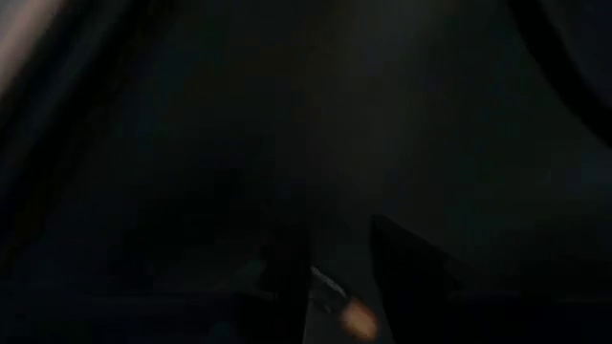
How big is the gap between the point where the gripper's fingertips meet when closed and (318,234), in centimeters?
3.4

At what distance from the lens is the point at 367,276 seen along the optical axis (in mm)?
148

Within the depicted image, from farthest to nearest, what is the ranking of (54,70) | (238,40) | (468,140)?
(468,140)
(238,40)
(54,70)

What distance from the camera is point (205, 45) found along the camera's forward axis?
0.435 feet

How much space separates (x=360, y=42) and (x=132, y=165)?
0.116 m

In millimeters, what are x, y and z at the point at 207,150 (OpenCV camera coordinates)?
(-43, -10, 133)

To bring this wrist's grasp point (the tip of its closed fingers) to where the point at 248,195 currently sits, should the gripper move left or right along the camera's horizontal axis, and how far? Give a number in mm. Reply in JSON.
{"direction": "left", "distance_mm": 37}

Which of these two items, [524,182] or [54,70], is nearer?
[54,70]

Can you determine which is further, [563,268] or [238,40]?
[563,268]

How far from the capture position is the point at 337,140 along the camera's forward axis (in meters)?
0.144

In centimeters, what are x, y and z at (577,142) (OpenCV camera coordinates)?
(15.4, -1.8, 17.6)

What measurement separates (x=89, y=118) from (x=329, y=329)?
13.6 cm

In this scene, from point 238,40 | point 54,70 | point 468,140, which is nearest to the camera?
point 54,70

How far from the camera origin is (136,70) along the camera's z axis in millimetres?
127

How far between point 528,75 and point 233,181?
167 mm

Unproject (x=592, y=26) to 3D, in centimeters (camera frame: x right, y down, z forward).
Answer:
(16.5, -8.6, 17.9)

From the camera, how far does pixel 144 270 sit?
0.127m

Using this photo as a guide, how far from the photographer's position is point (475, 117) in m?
0.161

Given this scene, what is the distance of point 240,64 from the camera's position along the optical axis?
136 millimetres

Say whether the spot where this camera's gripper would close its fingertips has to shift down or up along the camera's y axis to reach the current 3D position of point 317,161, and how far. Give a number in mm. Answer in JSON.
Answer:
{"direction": "up", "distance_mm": 25}

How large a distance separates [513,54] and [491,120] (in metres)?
0.039

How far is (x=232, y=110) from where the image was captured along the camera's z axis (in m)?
0.135

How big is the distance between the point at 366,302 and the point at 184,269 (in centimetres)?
8.5

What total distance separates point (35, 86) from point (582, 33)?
0.880ft

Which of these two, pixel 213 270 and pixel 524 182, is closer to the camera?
pixel 213 270

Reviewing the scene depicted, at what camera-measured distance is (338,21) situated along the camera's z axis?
14.6 cm

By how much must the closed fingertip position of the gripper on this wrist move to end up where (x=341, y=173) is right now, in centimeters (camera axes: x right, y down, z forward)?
(0.6, -2.0, 3.5)
